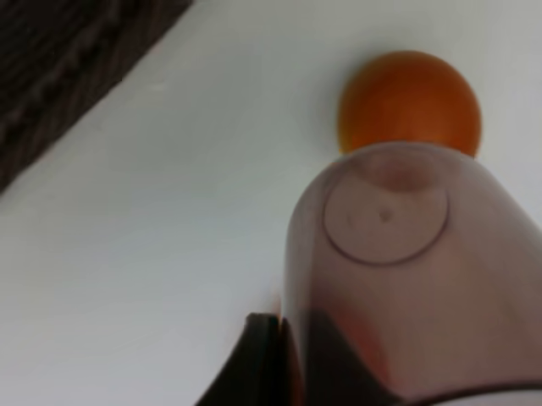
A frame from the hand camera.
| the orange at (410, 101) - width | 63 millimeters. |
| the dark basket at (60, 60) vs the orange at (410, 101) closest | The orange. |
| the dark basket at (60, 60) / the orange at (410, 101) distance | 169 millimeters. |
